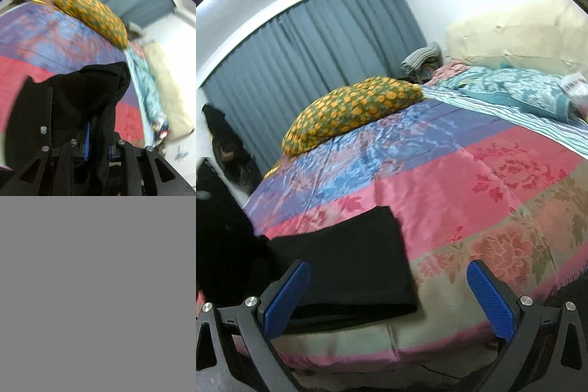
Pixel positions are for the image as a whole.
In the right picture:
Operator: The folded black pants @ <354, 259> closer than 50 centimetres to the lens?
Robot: Yes
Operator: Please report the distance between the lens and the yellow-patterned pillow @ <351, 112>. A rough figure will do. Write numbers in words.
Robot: Ninety-five centimetres
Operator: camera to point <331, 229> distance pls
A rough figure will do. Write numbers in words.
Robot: Thirty-two centimetres
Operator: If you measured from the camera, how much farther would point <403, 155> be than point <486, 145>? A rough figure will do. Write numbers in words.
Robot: Twelve centimetres
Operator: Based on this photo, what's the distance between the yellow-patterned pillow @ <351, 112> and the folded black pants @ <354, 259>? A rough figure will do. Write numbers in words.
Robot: Ninety-two centimetres
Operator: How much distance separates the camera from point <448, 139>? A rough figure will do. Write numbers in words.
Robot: Forty-nine centimetres
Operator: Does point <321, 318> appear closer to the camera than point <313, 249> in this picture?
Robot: Yes
